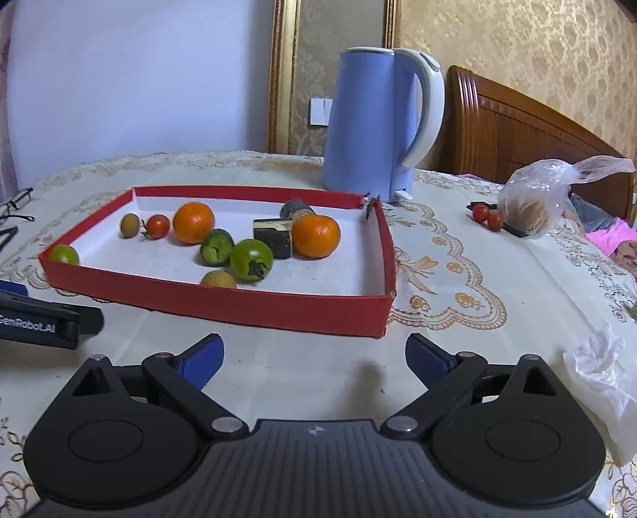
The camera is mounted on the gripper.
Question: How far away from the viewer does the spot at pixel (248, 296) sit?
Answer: roughly 17.7 centimeters

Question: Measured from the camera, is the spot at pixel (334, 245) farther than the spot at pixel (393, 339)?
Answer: yep

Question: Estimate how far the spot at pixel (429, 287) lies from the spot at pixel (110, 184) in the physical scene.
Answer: roughly 57.5 centimeters

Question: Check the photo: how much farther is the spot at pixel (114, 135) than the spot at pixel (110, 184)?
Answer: roughly 37.5 centimeters

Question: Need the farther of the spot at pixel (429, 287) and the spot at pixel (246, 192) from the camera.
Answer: the spot at pixel (246, 192)

